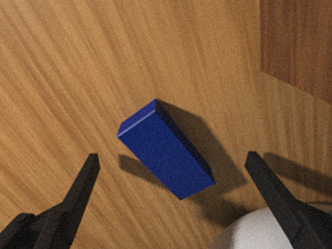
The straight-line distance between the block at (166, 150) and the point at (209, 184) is 4.1 cm.
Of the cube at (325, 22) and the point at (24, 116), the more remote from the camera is the point at (24, 116).
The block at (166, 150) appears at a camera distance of 11.7 cm.
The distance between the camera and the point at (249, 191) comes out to 16.2 cm.
